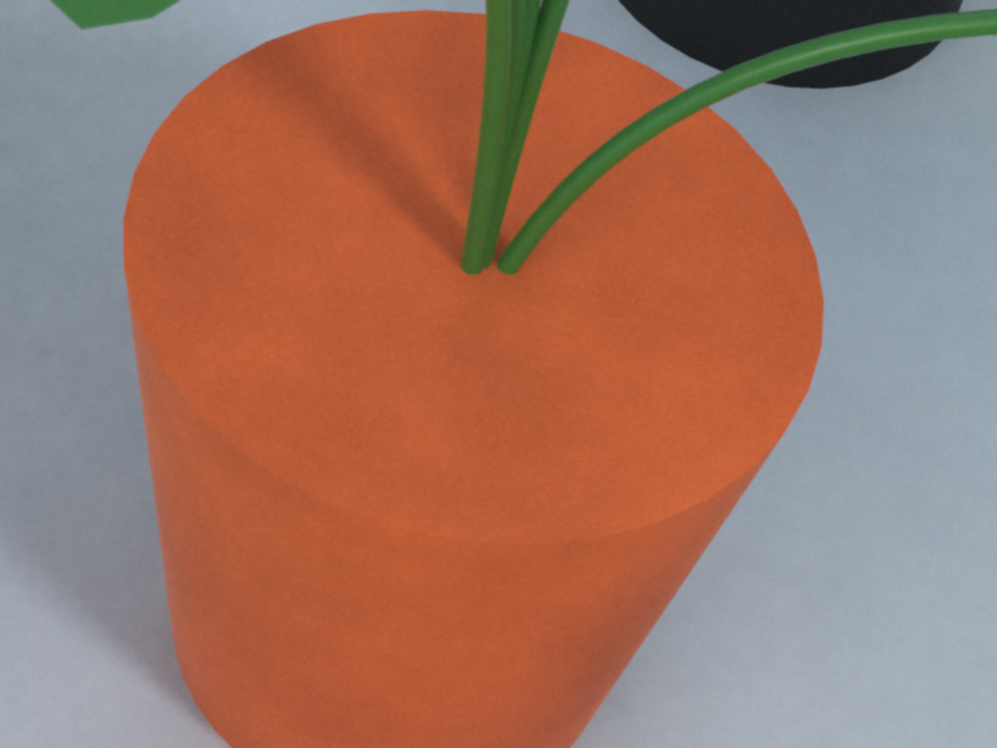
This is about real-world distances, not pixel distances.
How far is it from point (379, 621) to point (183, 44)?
0.219m

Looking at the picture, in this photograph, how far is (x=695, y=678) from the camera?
2.164 feet

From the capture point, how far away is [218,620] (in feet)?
1.956

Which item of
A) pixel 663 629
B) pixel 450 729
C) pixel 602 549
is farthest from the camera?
pixel 663 629

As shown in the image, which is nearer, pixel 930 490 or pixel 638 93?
pixel 638 93

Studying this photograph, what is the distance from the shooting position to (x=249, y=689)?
0.606 metres

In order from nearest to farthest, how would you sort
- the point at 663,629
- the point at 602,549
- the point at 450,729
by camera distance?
the point at 602,549
the point at 450,729
the point at 663,629

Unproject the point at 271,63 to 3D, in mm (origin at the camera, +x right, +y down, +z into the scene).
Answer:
(-39, -53, 597)

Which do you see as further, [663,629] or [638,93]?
[663,629]

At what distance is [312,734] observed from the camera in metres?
0.607

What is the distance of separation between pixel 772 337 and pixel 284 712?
110 mm

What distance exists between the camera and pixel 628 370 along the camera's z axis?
1.853 feet

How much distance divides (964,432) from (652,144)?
0.141 m

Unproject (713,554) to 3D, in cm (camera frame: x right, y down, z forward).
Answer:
(4.2, 3.5, 68.0)

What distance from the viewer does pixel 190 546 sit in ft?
1.926

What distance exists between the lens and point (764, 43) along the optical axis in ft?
2.489

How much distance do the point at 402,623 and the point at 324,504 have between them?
34mm

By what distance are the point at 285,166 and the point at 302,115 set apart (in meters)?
0.012

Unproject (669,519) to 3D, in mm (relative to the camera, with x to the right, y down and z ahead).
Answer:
(27, 23, 548)

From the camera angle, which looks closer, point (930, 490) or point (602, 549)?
point (602, 549)

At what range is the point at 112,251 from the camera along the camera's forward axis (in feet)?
2.312

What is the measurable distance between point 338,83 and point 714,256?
2.83 inches

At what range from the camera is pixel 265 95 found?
59.1 cm
